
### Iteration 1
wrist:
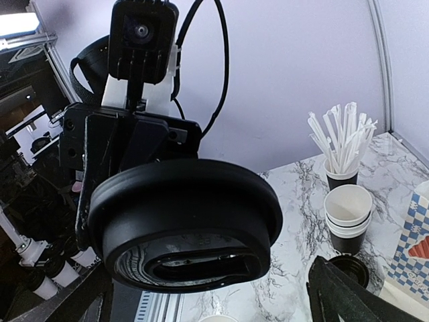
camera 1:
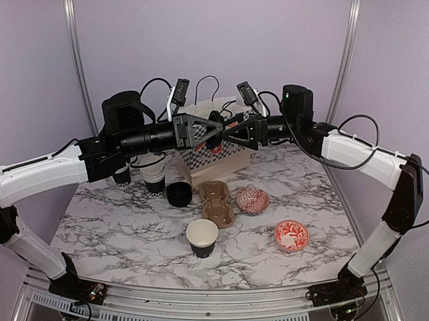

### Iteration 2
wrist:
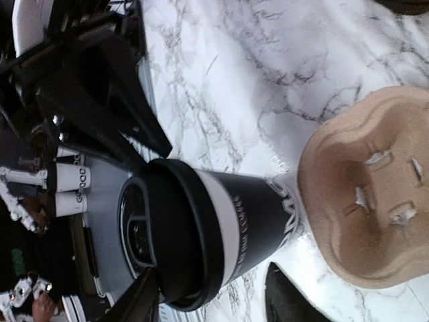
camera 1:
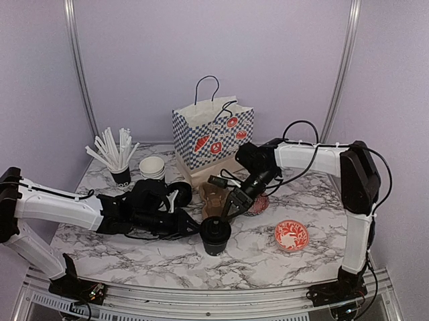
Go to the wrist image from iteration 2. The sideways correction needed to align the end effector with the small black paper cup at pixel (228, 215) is 0.008 m to the right.
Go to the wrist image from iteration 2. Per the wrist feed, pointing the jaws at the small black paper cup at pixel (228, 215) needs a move up.
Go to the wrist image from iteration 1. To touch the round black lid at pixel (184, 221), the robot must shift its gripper 0.009 m to the left, 0.040 m up and 0.007 m back.
